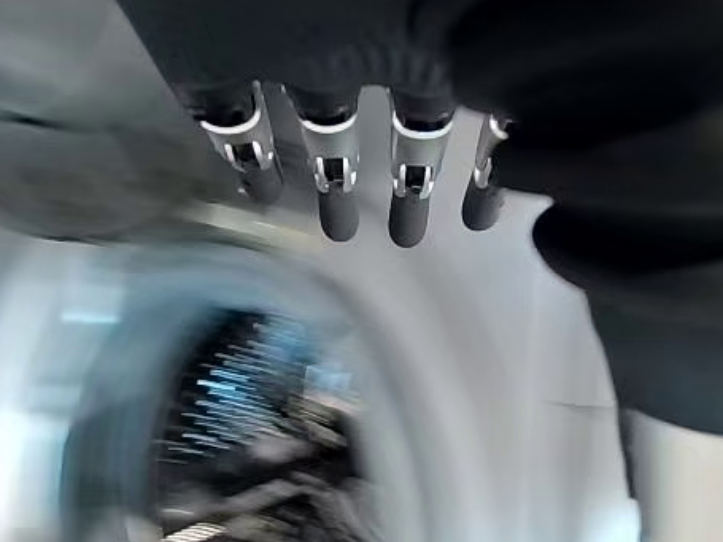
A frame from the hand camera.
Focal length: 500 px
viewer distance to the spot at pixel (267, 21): 73 mm
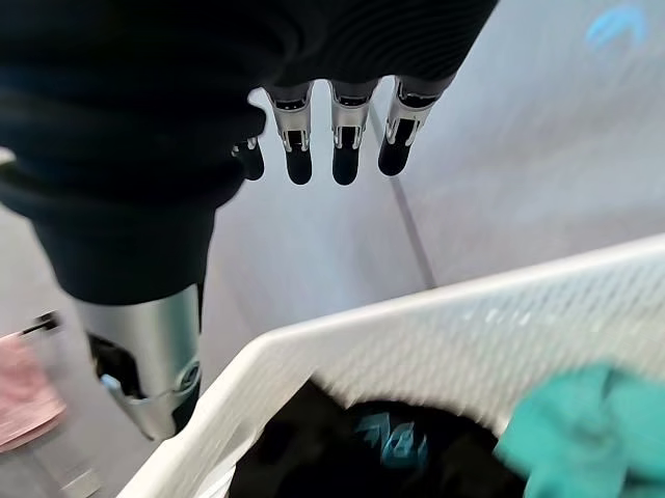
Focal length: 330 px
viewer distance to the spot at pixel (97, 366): 76 mm
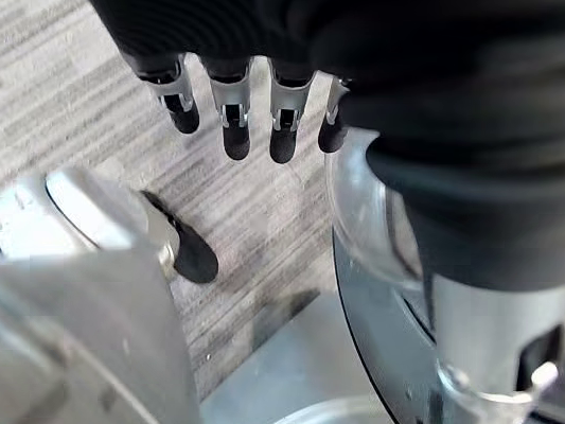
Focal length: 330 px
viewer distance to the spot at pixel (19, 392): 115 mm
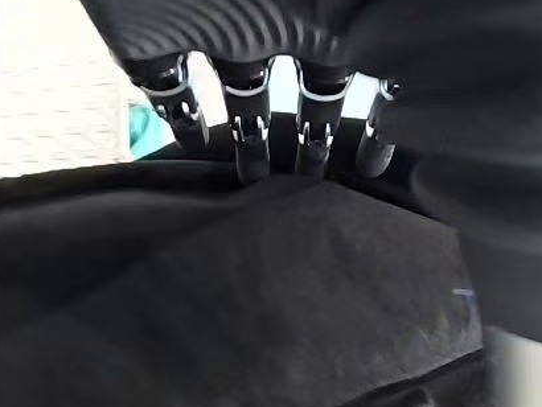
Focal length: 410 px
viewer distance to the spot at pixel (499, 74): 59 mm
